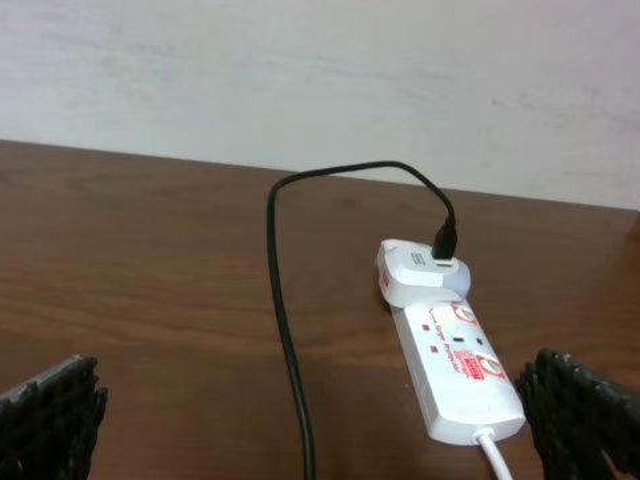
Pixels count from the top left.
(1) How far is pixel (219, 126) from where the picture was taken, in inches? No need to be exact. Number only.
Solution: 23
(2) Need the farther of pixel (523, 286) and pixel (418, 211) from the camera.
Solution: pixel (418, 211)
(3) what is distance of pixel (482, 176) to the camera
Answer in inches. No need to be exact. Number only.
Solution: 25
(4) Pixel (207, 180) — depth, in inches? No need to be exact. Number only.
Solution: 22
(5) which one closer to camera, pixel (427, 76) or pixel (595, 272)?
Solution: pixel (595, 272)
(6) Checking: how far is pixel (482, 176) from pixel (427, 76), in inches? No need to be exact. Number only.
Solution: 7
